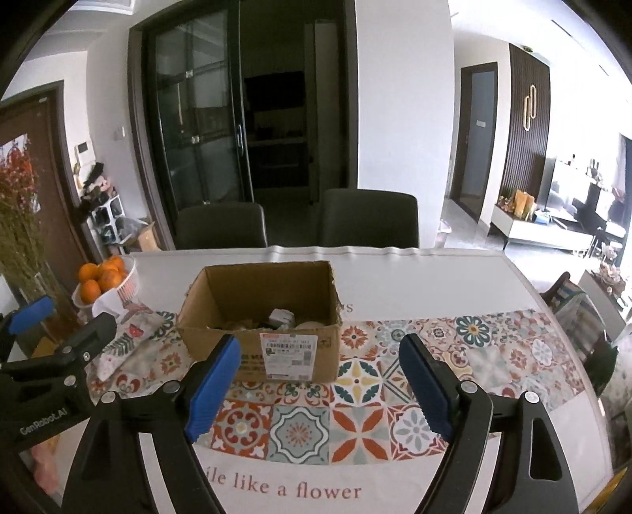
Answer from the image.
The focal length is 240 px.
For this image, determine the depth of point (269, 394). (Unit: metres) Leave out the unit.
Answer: 0.377
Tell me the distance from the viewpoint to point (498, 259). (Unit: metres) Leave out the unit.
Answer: 0.677
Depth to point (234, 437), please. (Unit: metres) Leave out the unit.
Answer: 0.307
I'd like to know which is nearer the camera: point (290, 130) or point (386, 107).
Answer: point (386, 107)
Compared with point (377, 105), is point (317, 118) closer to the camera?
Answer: no
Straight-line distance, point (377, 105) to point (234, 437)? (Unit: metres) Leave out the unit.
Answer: 1.557
